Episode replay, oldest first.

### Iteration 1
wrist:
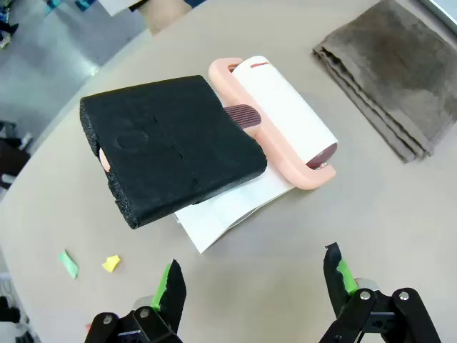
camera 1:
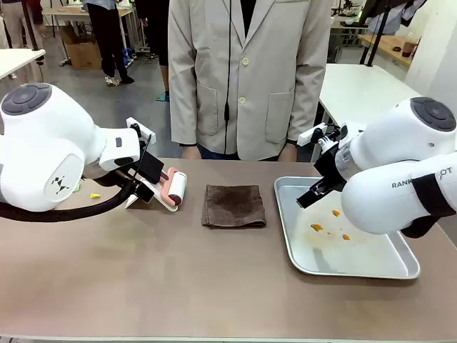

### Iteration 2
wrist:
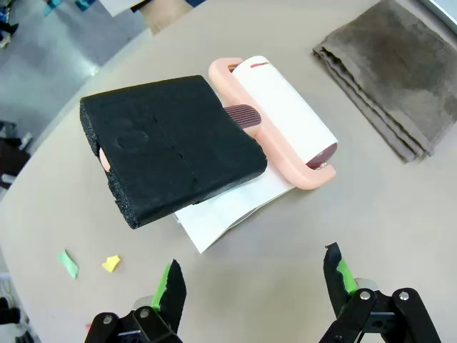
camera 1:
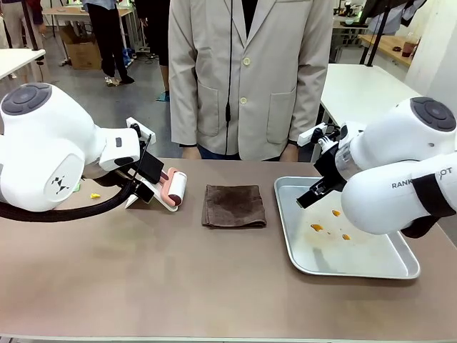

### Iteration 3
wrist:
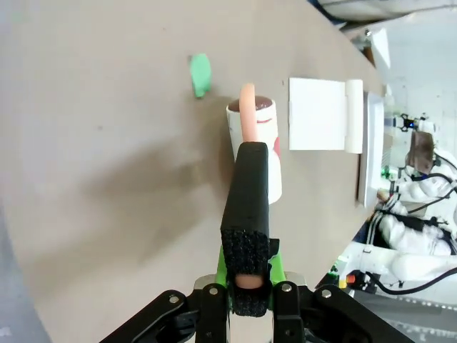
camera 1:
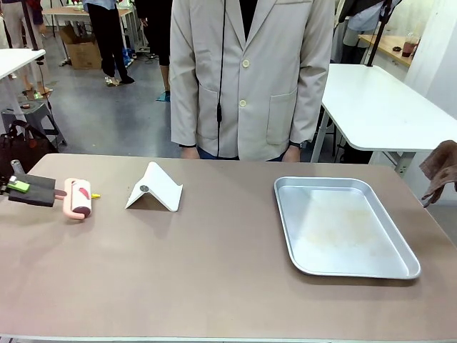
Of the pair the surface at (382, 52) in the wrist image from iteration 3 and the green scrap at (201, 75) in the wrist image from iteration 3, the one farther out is the surface at (382, 52) in the wrist image from iteration 3.
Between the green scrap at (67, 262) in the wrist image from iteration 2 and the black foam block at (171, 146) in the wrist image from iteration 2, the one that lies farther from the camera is the green scrap.
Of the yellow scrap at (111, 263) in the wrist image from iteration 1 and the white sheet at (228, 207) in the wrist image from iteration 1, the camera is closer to the white sheet.
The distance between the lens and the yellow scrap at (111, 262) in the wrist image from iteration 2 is 255 millimeters.
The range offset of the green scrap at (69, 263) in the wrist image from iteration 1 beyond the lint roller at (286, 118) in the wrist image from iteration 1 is 83 millimeters.
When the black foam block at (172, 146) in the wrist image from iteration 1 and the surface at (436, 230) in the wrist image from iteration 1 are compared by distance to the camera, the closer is the black foam block at (172, 146) in the wrist image from iteration 1.
